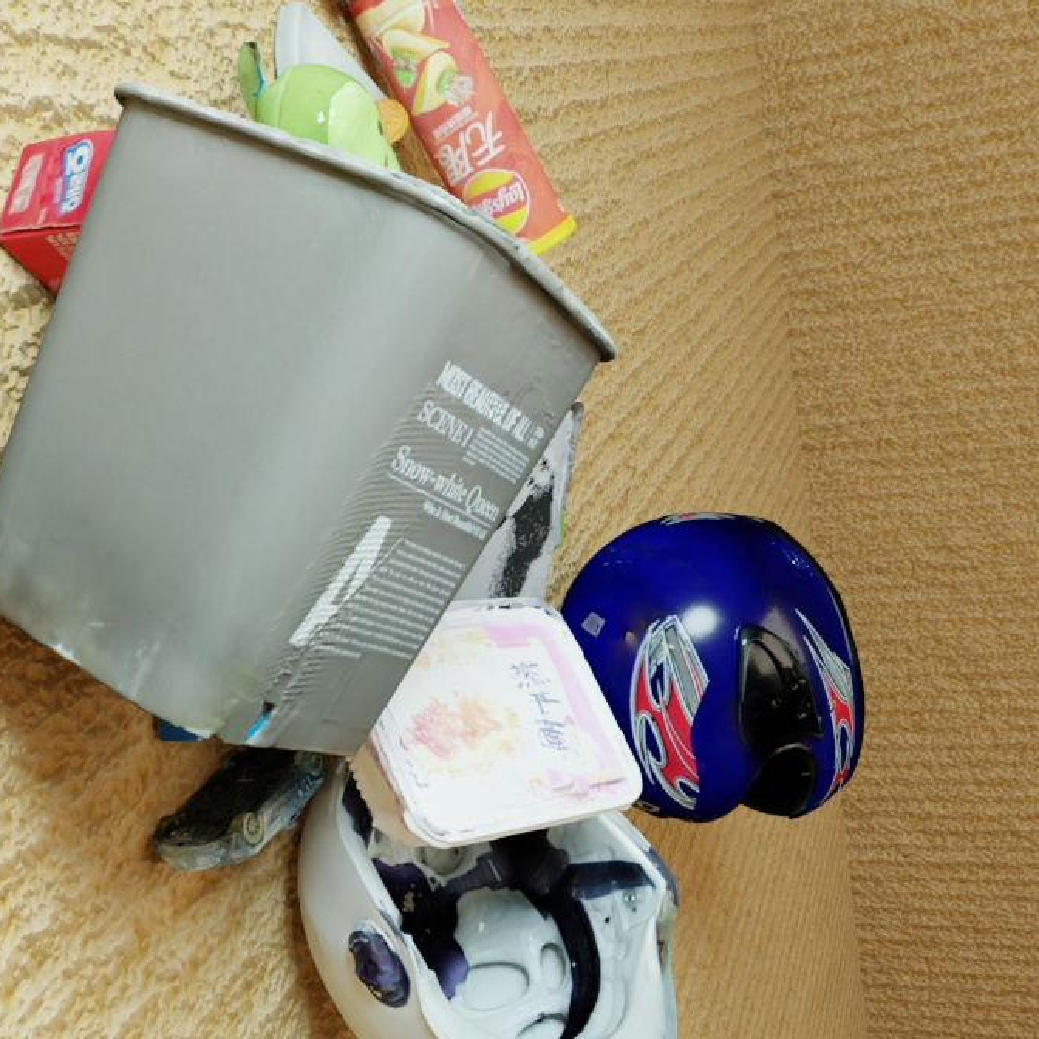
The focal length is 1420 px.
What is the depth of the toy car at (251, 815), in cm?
74.5
